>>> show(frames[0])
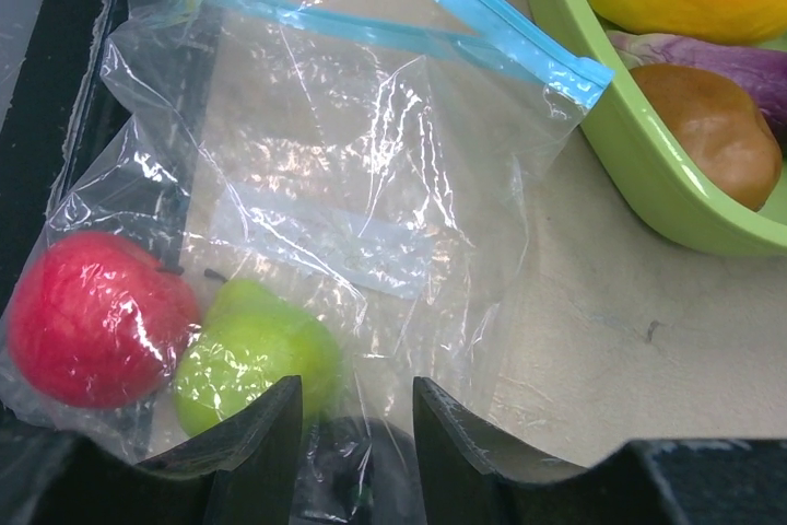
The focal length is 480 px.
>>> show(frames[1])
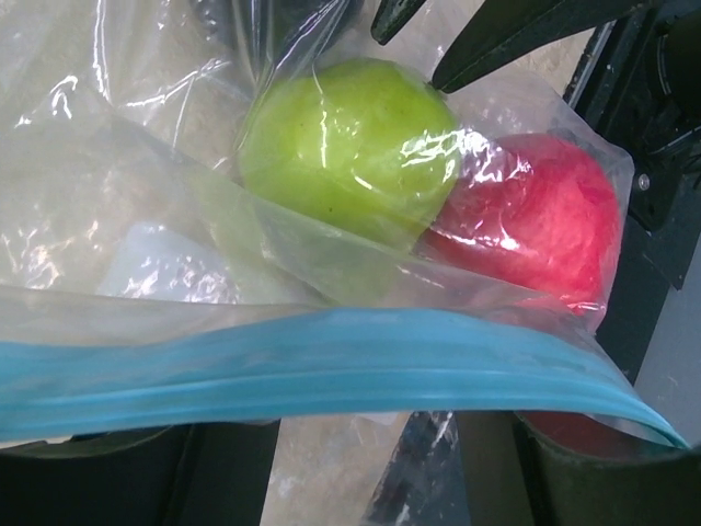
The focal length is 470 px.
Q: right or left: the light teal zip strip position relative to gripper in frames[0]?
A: right
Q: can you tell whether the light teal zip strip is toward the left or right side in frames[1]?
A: left
